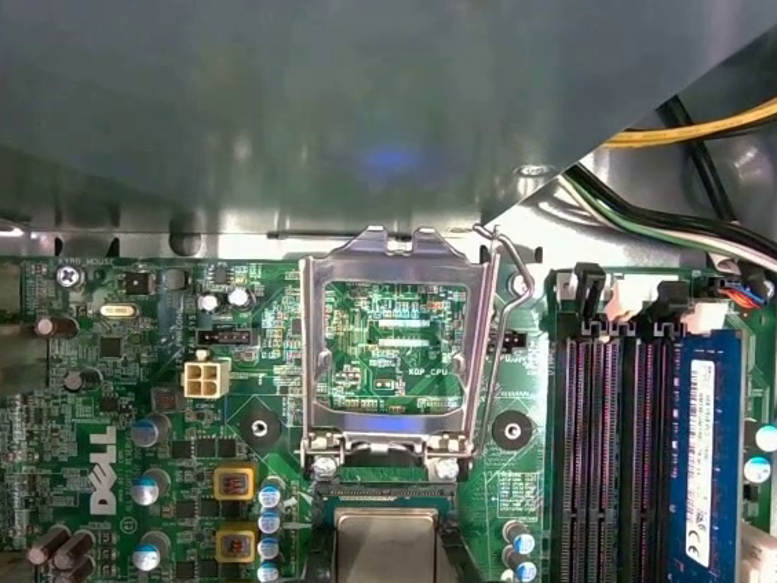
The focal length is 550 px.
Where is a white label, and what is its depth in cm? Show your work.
Position in the image: (700, 476)
Endpoints: (697, 561), (703, 361)
Size in the image = √((703 - 697)² + (561 - 361)²) = 200 px
Physical size ≈ 5.3 cm
Distance = focal length × physical size / size in the image = 550 × 5.3 / 200 = 14.6 cm
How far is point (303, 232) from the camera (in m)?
0.16
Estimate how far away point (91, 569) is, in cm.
16.0
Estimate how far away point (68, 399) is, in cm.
16.0
